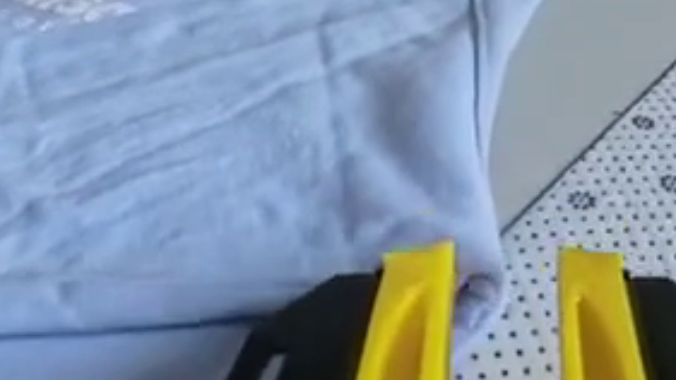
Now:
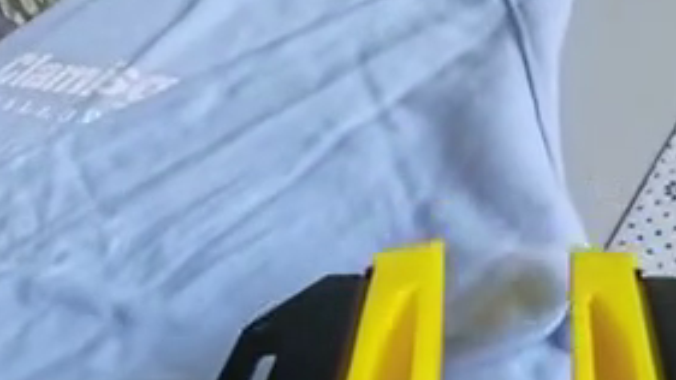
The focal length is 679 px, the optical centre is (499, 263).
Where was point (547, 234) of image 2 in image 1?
[462, 210]
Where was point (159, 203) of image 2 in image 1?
[93, 116]
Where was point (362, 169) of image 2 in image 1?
[297, 118]
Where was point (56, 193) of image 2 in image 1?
out of view
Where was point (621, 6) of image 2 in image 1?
[575, 27]
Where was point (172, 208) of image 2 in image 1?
[103, 122]
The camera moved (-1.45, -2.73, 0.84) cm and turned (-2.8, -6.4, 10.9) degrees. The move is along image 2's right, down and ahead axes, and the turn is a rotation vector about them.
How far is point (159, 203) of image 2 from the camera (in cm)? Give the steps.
Same point in image 1: (93, 116)
Lens distortion: too large to triangulate
Estimated depth ≈ 38.5 cm
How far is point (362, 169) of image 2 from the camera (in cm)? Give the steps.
Same point in image 1: (297, 118)
Lens distortion: too large to triangulate
Estimated depth ≈ 37.9 cm
